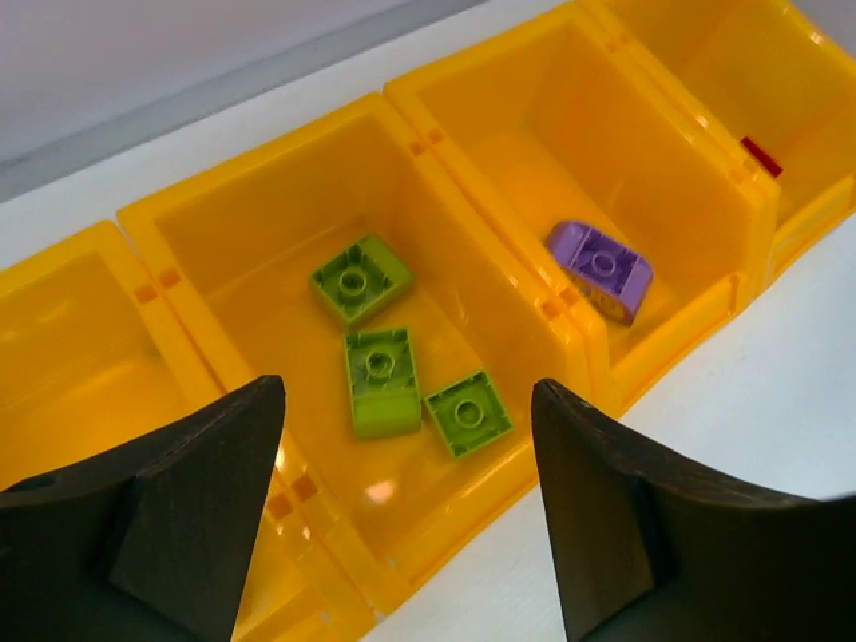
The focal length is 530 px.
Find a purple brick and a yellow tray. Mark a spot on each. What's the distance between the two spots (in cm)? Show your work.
Purple brick: pixel (613, 277), depth ~ 27.6 cm
Yellow tray: pixel (542, 119), depth ~ 31.0 cm
Offset in the image plane ~ 10.2 cm
Depth offset = 31.0 - 27.6 = 3.4 cm
Distance = sqrt(offset in the image plane**2 + depth offset**2) = sqrt(10.2**2 + 3.4**2) = 10.8 cm
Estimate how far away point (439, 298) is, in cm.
26.8
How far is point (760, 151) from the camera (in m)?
0.315
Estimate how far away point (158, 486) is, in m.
0.082
